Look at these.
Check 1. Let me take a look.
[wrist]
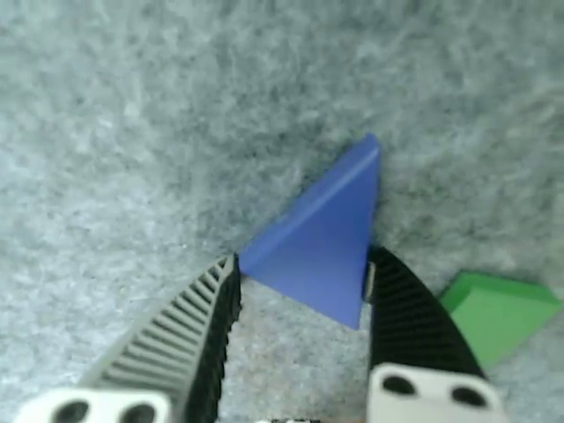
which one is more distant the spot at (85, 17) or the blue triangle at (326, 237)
blue triangle at (326, 237)
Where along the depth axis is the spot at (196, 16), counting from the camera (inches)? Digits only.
2.8
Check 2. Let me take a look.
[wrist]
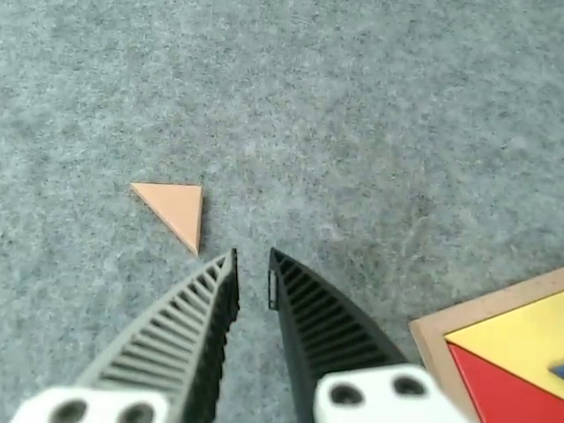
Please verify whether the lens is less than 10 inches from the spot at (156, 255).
Yes.
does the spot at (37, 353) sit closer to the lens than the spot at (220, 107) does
Yes.
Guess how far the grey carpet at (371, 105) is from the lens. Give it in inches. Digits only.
8.6
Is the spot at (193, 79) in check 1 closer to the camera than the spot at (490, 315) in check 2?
Yes.
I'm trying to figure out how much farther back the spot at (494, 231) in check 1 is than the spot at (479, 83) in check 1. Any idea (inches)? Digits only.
1.1
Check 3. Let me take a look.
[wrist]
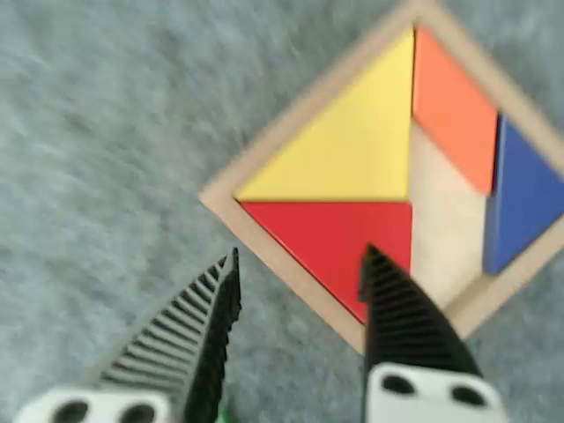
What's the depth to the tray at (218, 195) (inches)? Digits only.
6.2
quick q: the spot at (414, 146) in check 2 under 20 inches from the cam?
Yes.
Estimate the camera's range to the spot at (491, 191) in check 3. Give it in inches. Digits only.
6.2
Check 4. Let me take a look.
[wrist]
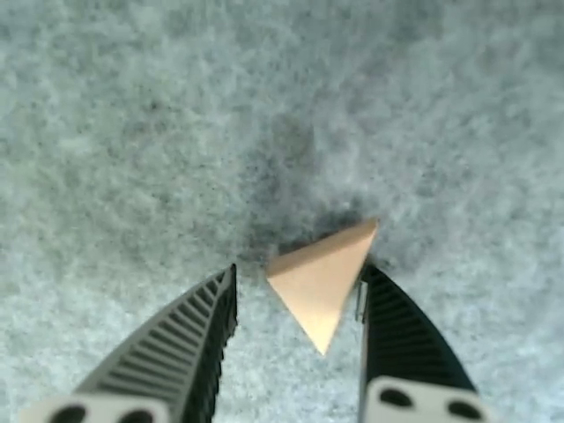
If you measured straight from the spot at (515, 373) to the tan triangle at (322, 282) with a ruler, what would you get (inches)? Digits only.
3.2
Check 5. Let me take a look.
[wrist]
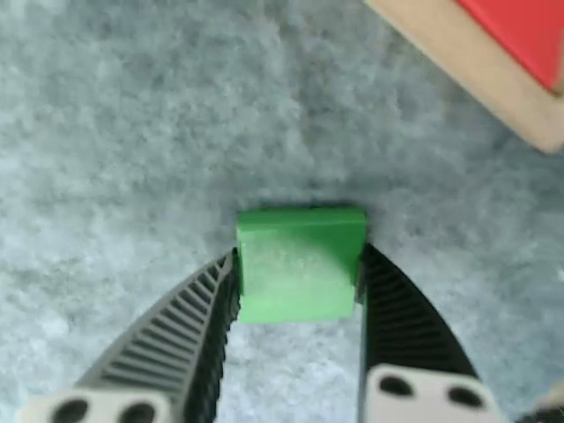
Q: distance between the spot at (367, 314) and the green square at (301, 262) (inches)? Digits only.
1.0
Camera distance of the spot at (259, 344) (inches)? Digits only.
5.5
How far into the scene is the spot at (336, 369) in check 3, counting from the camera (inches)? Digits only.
6.7
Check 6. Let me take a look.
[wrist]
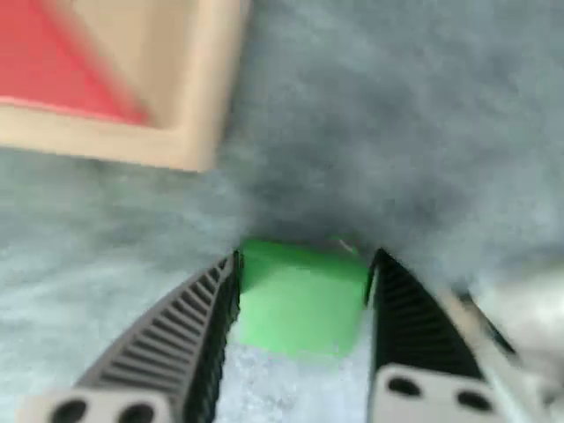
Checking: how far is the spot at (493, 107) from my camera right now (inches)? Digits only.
4.3
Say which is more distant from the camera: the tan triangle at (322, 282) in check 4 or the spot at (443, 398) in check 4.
tan triangle at (322, 282) in check 4
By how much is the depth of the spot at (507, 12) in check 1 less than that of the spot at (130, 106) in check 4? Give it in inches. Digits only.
1.2
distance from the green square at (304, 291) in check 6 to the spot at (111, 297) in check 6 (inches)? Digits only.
2.4
